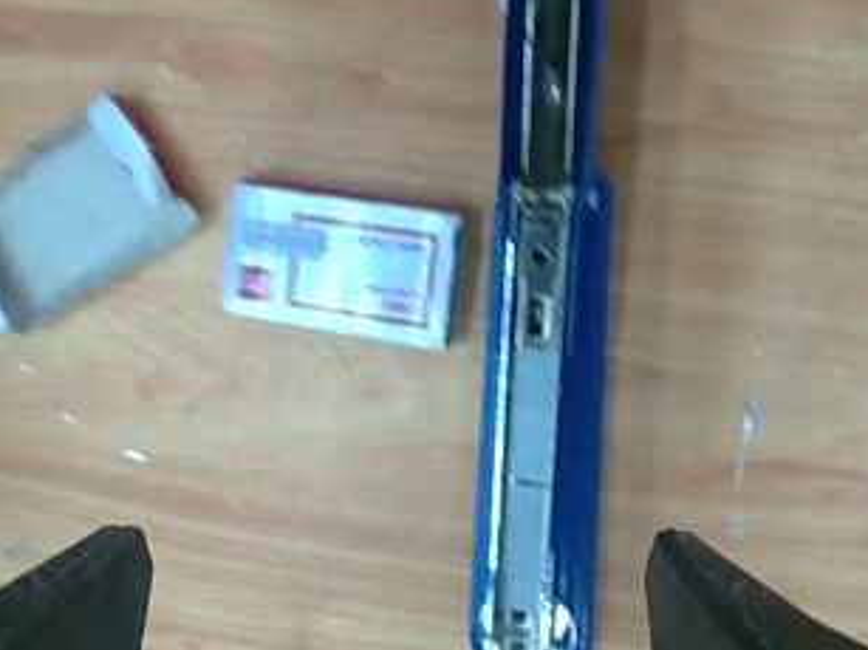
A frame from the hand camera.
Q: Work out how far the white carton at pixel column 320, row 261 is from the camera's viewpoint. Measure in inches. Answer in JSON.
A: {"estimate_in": 12}
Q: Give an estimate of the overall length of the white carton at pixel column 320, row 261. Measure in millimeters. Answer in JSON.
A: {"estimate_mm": 67}
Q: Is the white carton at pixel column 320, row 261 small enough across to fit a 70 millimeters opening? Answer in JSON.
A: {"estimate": true}
